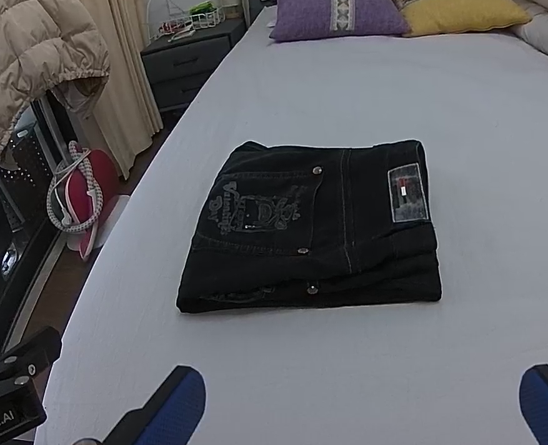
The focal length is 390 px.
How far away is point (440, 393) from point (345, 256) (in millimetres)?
158

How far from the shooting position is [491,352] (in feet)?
0.938

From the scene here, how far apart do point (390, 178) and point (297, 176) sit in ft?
0.363

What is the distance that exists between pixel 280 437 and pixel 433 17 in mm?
1405

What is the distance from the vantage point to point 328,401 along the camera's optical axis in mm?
286

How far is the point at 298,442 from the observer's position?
0.263 meters

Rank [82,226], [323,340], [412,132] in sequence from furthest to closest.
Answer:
[82,226], [412,132], [323,340]

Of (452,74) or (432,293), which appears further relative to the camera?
(452,74)

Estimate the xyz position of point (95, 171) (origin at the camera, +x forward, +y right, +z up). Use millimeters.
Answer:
(1628, -823, 240)

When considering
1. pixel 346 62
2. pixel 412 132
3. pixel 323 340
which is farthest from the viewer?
pixel 346 62

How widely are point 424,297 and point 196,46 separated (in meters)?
2.124

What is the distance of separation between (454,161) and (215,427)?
0.479m

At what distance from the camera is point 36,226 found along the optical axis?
1.670 meters

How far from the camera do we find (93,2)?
1.496m

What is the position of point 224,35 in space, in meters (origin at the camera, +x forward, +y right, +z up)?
(2.016, -0.329, 1.051)

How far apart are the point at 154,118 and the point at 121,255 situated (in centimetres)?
203.3

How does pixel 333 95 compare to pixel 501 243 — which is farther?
pixel 333 95

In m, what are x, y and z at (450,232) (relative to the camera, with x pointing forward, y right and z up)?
(0.418, 0.205, -0.009)

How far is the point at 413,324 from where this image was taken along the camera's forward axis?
0.327m

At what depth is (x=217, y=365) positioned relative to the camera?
332 millimetres

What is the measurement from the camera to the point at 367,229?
0.386 m

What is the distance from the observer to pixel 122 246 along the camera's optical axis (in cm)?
49.1

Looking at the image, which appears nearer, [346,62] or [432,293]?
[432,293]
